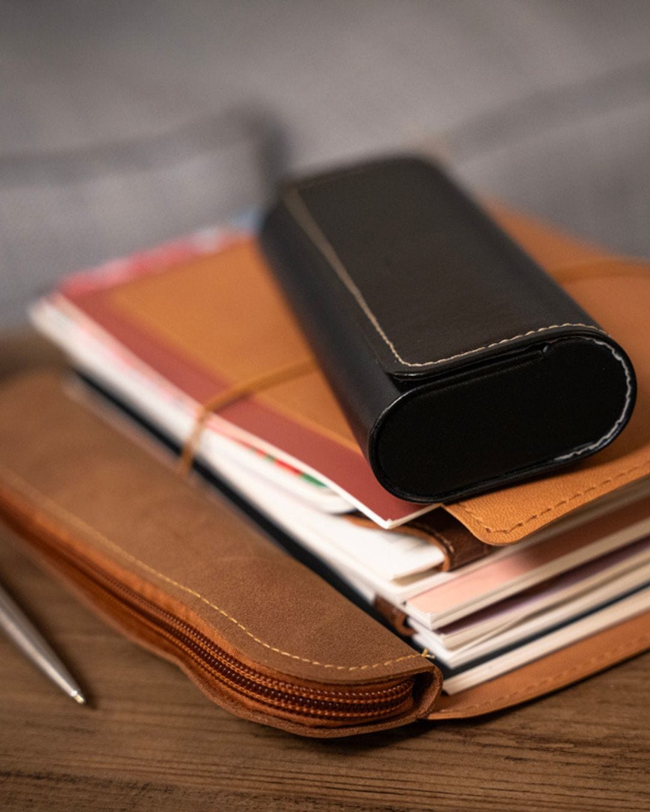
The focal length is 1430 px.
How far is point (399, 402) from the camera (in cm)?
33.5
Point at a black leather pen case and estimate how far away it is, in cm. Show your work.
Location: (440, 332)
Edges: (290, 183), (570, 462)
Size in the image = √((570 − 290)² + (462 − 183)²) = 395 px
Real size ≈ 9.8 cm
Depth = focal length × real size ÷ size in the image = 1430 × 9.8 ÷ 395 = 35.5 cm
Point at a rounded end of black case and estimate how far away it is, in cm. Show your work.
Location: (505, 418)
Edges: (374, 467), (632, 372)
Size in the image = √((632 − 374)² + (467 − 372)²) = 275 px
Real size ≈ 6.6 cm
Depth = focal length × real size ÷ size in the image = 1430 × 6.6 ÷ 275 = 34.3 cm
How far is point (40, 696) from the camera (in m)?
0.376
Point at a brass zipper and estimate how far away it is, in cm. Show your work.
Location: (236, 670)
Edges: (22, 531), (402, 713)
Size in the image = √((402 − 22)² + (713 − 531)²) = 421 px
Real size ≈ 10.2 cm
Depth = focal length × real size ÷ size in the image = 1430 × 10.2 ÷ 421 = 34.6 cm
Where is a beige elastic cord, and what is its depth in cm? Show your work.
Location: (231, 399)
Edges: (177, 465), (312, 358)
Size in the image = √((312 − 177)² + (465 − 358)²) = 172 px
Real size ≈ 5.1 cm
Depth = focal length × real size ÷ size in the image = 1430 × 5.1 ÷ 172 = 42.4 cm
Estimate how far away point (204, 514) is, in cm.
40.2
